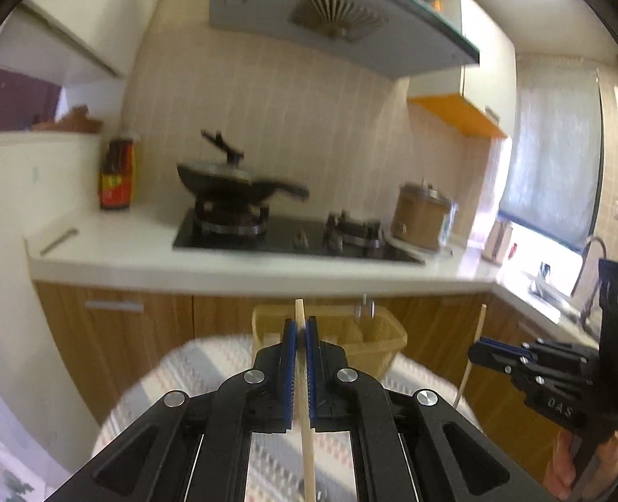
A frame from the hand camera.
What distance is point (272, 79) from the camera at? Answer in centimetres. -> around 84 centimetres
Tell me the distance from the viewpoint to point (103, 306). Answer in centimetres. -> around 38 centimetres
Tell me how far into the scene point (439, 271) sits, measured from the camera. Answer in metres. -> around 0.72 metres
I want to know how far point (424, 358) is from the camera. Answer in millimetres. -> around 869 millimetres
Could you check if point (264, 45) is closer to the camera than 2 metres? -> yes
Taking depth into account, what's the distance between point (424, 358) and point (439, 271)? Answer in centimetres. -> around 38 centimetres
